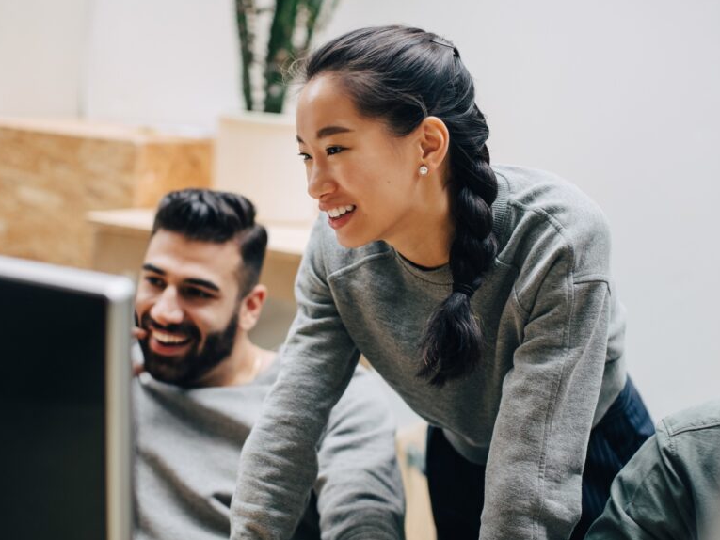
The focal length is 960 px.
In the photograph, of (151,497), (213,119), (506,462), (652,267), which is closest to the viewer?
(506,462)

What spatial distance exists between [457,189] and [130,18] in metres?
2.29

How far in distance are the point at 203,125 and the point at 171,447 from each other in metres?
1.71

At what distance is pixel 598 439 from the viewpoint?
4.33 feet

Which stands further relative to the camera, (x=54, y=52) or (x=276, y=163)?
(x=54, y=52)

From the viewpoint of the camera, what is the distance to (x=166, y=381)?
1.60 m

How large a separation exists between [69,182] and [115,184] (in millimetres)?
166

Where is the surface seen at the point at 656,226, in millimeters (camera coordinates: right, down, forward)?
(664, -98, 2159)

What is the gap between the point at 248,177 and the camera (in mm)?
2334

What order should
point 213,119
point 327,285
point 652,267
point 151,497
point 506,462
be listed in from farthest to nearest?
1. point 213,119
2. point 652,267
3. point 151,497
4. point 327,285
5. point 506,462

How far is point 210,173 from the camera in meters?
2.78

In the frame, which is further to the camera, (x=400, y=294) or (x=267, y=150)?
(x=267, y=150)

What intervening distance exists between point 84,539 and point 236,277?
1120mm

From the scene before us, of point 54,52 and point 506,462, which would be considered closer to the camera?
point 506,462

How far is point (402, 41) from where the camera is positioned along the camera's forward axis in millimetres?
1073

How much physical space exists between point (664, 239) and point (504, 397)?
1236mm

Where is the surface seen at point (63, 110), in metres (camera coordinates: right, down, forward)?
(-1.01, -0.54, 3.25)

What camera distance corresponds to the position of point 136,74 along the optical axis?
3.13 metres

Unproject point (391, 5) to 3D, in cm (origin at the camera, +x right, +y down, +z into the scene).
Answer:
(8, -70, 253)

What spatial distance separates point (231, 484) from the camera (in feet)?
4.74

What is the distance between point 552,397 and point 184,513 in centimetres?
67

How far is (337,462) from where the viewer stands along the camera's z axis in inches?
55.4

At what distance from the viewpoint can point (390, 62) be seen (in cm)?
105
